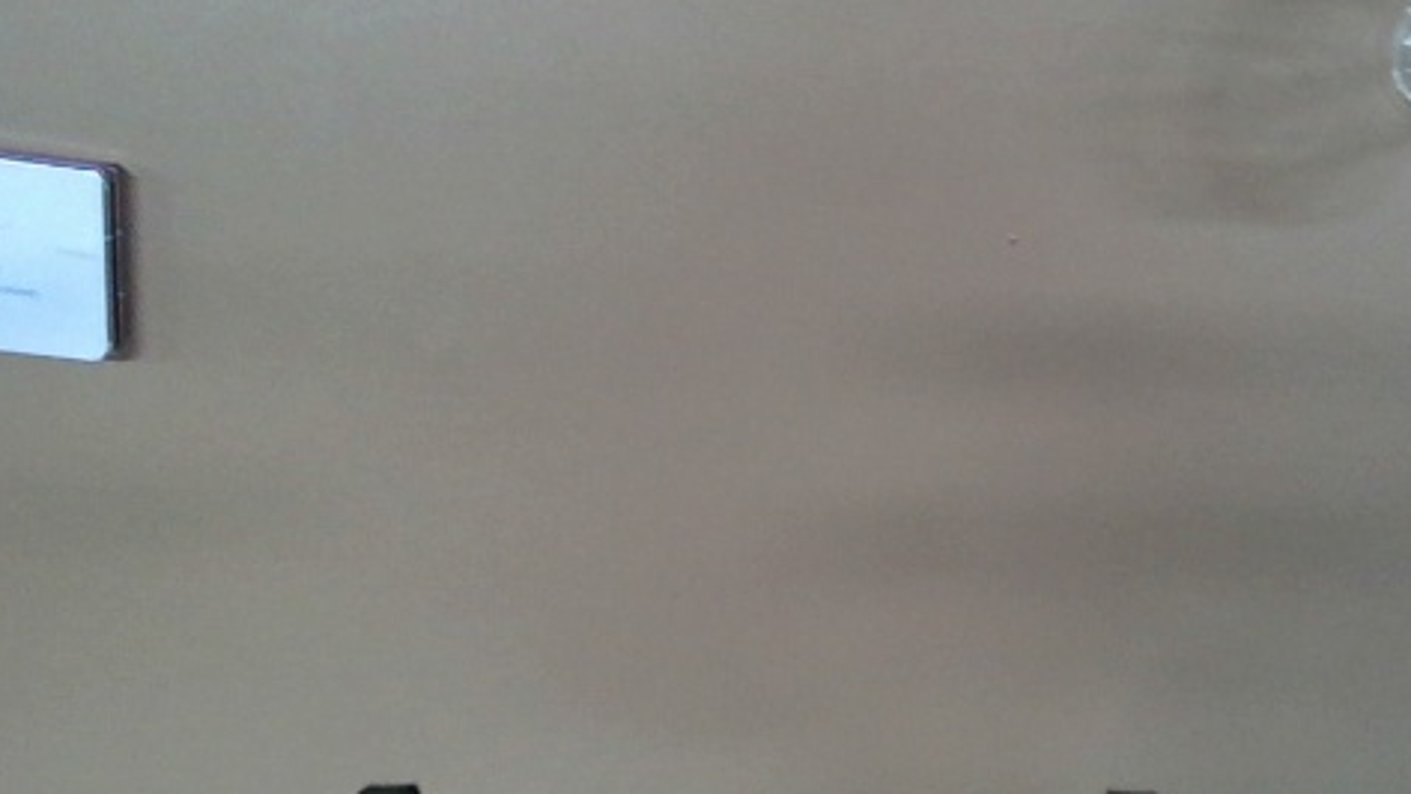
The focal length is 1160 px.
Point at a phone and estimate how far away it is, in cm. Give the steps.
Location: (22, 252)
Edges: (20, 153), (20, 353)
Apparent size = 353 - 153 = 200 px
Physical size ≈ 8.6 cm
Distance = focal length × physical size / apparent size = 1160 × 8.6 / 200 = 49.9 cm
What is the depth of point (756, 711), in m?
0.583
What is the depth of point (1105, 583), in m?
0.568
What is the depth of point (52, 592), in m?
0.551
